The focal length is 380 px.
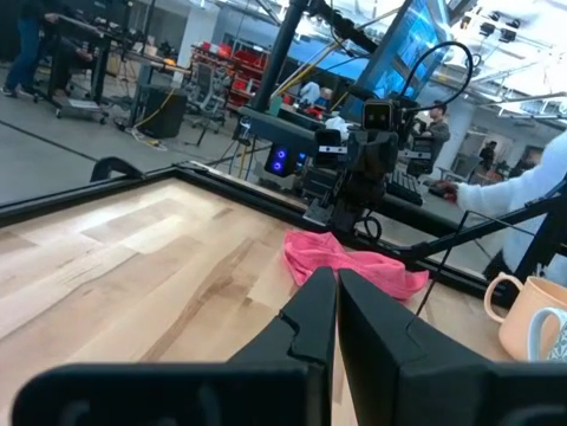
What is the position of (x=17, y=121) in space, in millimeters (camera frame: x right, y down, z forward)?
(-2328, -801, 3435)

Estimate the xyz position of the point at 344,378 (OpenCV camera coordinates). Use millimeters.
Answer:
(52, 142, 324)

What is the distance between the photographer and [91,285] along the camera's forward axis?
34.1cm

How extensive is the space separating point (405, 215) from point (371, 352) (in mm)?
925

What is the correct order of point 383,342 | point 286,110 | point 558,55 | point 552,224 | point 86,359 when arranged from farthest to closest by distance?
point 558,55 > point 286,110 > point 552,224 > point 86,359 > point 383,342

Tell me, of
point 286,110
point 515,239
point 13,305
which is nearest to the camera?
point 13,305

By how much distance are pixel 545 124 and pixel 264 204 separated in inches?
194.11

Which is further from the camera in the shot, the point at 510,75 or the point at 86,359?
the point at 510,75

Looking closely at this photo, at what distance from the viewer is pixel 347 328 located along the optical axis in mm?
85

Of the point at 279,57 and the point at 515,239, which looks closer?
the point at 515,239

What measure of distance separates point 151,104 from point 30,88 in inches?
46.19

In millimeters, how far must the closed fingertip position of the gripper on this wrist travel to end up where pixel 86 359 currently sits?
238

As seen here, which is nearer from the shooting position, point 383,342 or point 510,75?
point 383,342

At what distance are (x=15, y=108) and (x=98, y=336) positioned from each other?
4316 millimetres

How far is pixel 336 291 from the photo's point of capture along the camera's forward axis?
0.286 ft

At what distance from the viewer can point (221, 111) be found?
5.13 meters

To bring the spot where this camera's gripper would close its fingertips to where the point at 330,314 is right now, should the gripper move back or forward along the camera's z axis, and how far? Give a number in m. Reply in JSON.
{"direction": "back", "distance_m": 0.034}

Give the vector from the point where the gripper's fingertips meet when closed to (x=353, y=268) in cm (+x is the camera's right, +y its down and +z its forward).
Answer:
(9.0, 6.2, 45.6)

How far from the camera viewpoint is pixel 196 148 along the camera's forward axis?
437.2 cm

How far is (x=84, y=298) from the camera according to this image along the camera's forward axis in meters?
0.32

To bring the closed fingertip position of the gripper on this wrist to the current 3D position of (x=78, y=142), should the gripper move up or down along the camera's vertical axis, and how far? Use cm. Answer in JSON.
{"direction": "up", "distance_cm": 63.7}

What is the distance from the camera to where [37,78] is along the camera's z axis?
4.07 meters

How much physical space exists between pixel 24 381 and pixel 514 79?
5864 mm

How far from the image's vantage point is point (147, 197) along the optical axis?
1.981ft

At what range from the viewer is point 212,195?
2.433 ft

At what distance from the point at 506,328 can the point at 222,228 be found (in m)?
0.42

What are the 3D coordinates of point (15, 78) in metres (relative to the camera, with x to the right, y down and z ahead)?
(-2.673, -1.342, 3.930)
